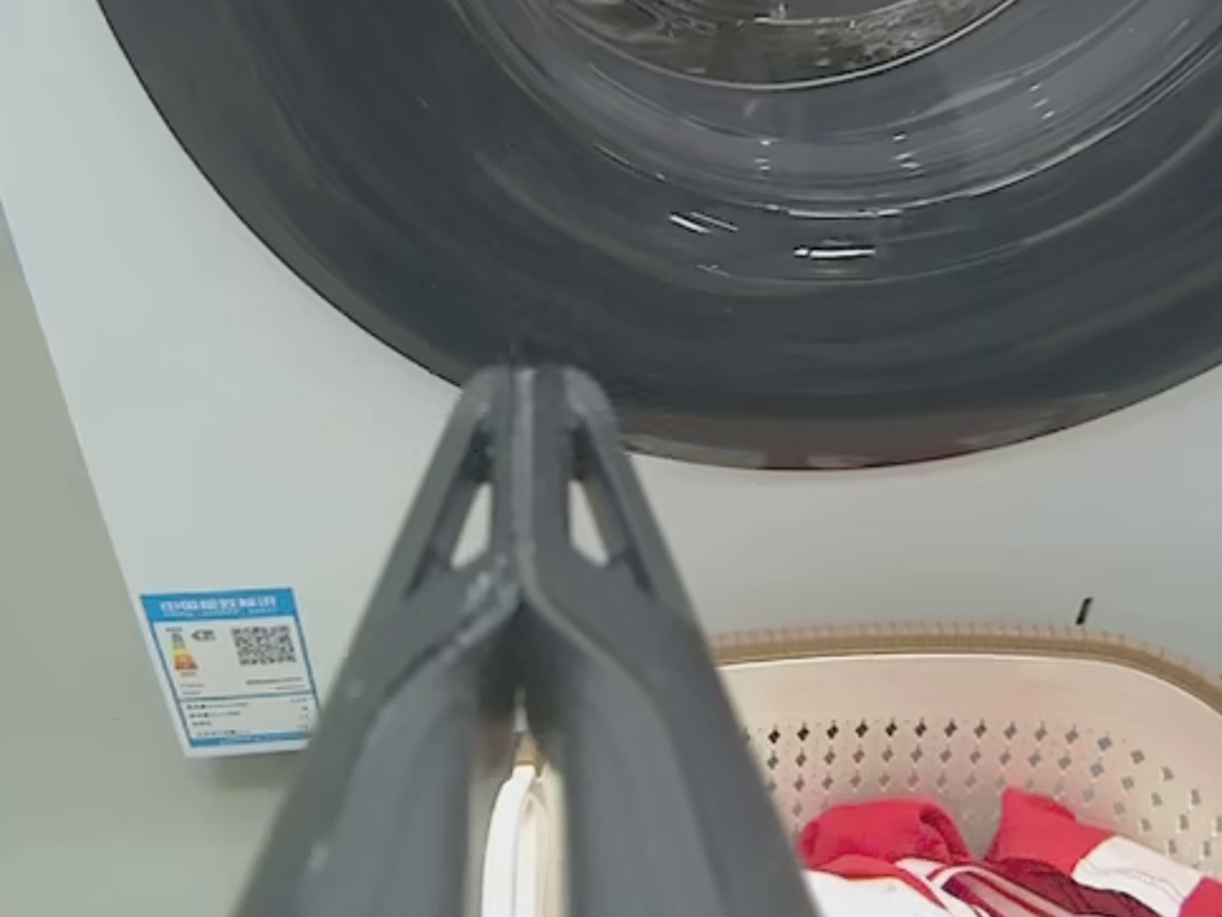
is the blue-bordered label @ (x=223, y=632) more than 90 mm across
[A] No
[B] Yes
A
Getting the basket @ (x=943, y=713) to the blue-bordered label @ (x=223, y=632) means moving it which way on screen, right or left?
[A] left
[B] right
A
